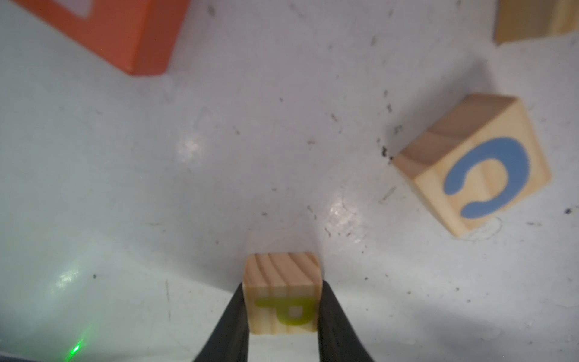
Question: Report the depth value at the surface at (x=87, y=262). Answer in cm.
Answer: 8.6 centimeters.

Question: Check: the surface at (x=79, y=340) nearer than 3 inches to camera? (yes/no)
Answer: No.

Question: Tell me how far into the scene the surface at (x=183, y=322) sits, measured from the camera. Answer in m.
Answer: 0.106 meters.

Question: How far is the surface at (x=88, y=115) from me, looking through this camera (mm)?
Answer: 61 millimeters.

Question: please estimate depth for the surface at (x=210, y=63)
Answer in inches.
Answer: 2.2 inches.

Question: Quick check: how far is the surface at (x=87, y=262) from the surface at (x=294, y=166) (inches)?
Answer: 3.8 inches.

